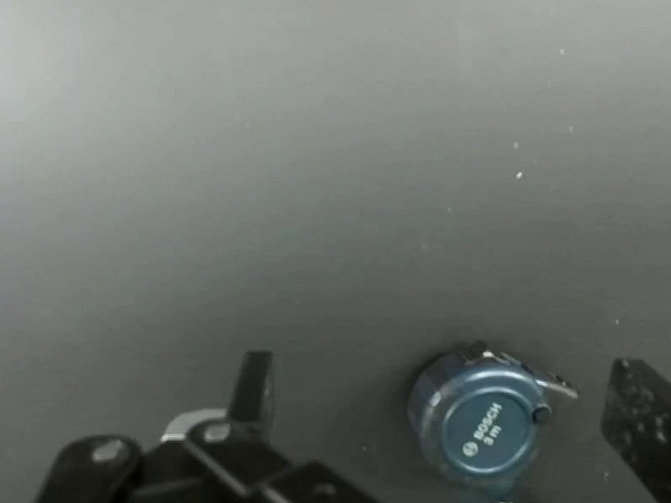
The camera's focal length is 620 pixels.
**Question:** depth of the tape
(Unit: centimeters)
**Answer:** 27

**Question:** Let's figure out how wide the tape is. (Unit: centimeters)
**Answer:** 6

